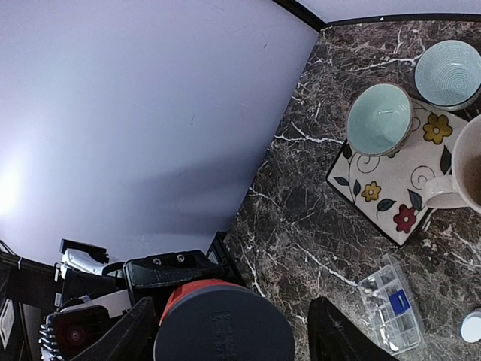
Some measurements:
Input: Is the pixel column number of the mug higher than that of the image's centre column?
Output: yes
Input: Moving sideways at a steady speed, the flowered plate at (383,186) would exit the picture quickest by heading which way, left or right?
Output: right
